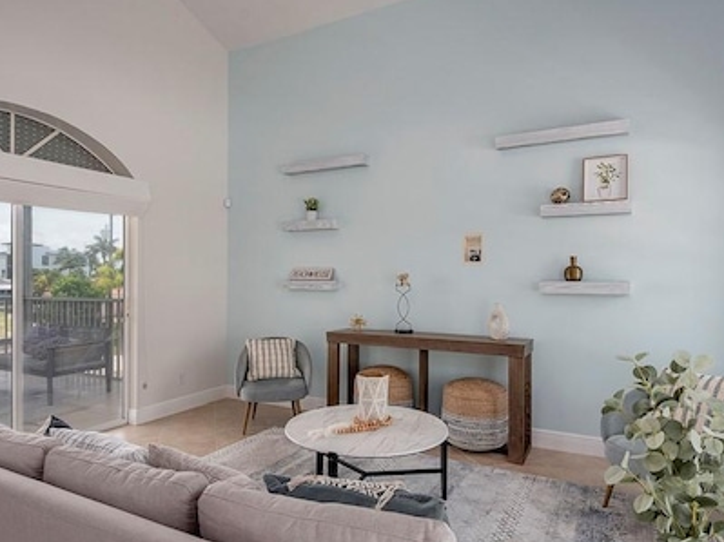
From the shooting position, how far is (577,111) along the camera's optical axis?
3846mm

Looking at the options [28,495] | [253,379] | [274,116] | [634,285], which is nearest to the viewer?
[28,495]

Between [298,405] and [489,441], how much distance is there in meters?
1.74

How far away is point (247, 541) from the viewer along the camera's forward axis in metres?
1.09

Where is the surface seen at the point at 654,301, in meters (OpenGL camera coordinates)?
(2.03, -0.22, -3.56)

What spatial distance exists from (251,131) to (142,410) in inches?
115

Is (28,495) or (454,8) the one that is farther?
(454,8)

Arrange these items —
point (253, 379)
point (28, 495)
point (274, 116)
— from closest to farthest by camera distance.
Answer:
point (28, 495)
point (253, 379)
point (274, 116)

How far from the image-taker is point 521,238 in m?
4.00

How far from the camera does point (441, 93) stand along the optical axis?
4.37 meters

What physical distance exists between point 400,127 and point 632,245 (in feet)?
6.94

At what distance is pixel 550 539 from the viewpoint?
246 centimetres

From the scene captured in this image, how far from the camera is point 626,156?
11.9 feet

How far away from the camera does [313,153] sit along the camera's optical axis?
5008 millimetres

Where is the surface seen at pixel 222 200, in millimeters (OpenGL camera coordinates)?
(-1464, 734, -5416)

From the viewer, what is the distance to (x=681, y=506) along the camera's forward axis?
36.4 inches

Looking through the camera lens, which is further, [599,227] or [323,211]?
[323,211]

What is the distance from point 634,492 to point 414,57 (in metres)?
3.69

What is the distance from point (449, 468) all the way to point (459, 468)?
0.07 metres

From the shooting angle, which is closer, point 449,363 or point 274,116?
point 449,363

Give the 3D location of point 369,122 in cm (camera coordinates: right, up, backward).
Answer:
(7, 134, -471)

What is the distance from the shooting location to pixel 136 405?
4456mm

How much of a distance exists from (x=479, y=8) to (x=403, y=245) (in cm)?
201
